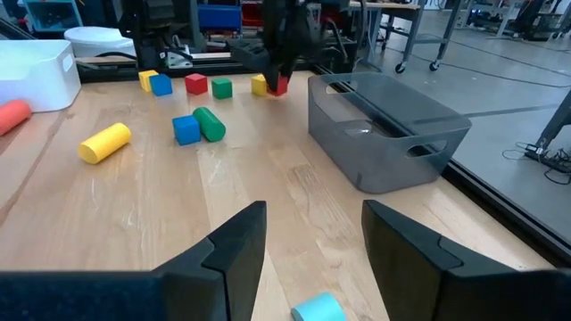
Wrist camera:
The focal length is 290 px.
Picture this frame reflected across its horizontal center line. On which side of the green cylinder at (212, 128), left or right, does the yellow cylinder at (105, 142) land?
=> left
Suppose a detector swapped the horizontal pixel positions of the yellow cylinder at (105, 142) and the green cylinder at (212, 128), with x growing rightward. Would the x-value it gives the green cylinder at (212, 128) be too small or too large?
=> too small
